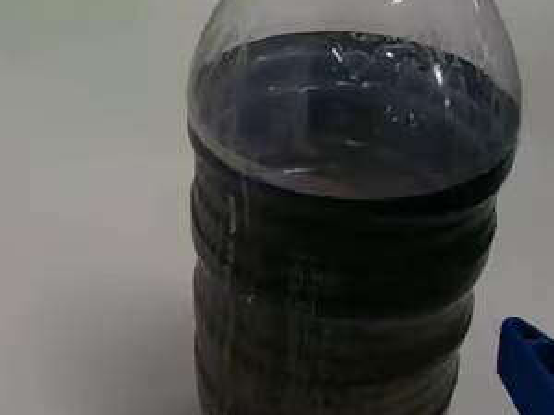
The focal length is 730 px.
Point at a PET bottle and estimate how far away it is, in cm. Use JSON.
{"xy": [353, 176], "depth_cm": 12.8}
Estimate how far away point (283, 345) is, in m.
0.15
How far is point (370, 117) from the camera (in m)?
0.13
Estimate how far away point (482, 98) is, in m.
0.13
